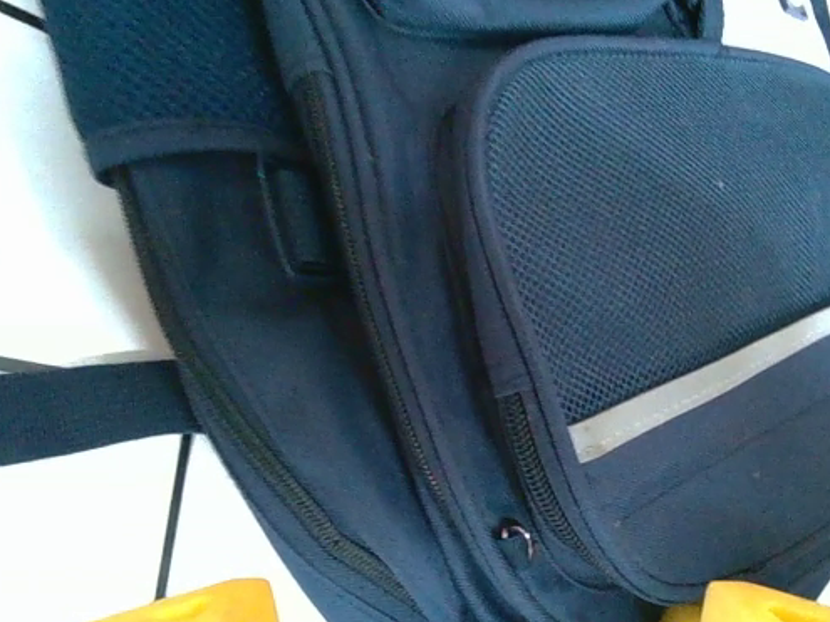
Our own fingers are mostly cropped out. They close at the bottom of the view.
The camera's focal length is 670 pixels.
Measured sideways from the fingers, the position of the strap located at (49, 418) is 12 centimetres to the left.
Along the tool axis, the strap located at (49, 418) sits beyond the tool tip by 8 centimetres.
